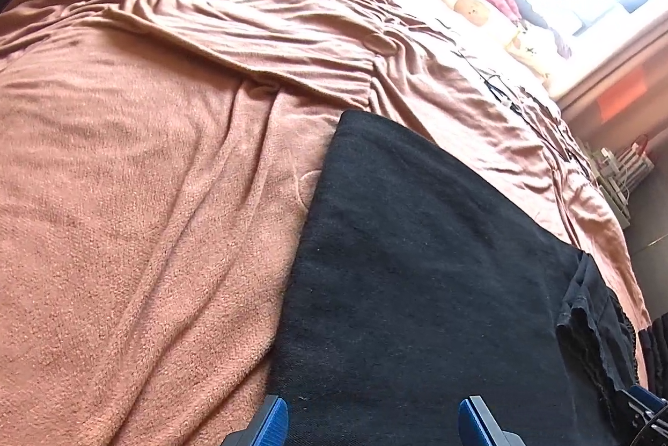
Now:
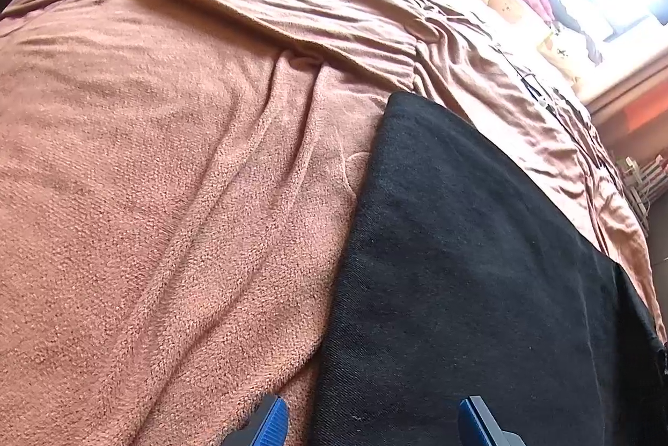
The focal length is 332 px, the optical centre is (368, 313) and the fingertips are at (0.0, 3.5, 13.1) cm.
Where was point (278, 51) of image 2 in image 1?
[237, 82]
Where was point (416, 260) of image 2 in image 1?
[360, 262]
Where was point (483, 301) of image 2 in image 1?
[429, 294]
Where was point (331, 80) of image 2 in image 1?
[286, 106]
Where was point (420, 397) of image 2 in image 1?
[363, 380]
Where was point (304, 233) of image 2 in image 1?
[260, 247]
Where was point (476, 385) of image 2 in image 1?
[421, 370]
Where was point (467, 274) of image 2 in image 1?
[411, 271]
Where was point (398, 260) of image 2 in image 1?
[343, 263]
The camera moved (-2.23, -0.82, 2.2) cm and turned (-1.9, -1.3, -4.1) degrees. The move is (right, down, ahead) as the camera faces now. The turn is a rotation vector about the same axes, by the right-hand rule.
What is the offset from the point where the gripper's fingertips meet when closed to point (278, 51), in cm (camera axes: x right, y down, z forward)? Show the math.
In image 1: (237, 82)
Lens distortion: too large to triangulate
Estimated depth ≈ 18.9 cm
Right of the camera ≈ -7.0 cm
Down from the camera ≈ -20.1 cm
Offset = (right, down, depth) - fingertips = (-7.0, -20.1, 18.9) - (0.0, 3.5, 13.1) = (-7.0, -23.6, 5.8) cm
Is that point where the fingertips would close? no
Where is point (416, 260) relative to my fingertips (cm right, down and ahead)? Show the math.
In image 1: (360, 262)
Lens distortion: small
Corrected for the turn = (360, 262) rotated by (1.9, 1.3, 4.1) degrees = (372, 251)
Disparity in x = 372 - 416 = -44 px
Pixels from centre = 372 - 368 = 4 px
Depth = (focal length × move right - pixels from centre × move ahead) / disparity = (332 × (-2.23) - 4 × 2.2) / (-44) = (-740.36 - 8.8) / (-44) = -749.16 / (-44) = 17.0 cm
Right of the camera = (x - centre x) × depth / focal length = (416 - 368) × 17.0 / 332 = 2.5 cm
Down from the camera = (y - centre y) × depth / focal length = (260 - 313) × 17.0 / 332 = -2.7 cm
Offset = (right, down, depth) - fingertips = (2.5, -2.7, 17.0) - (0.0, 3.5, 13.1) = (2.5, -6.2, 3.9) cm
Is that point where the fingertips would close? no
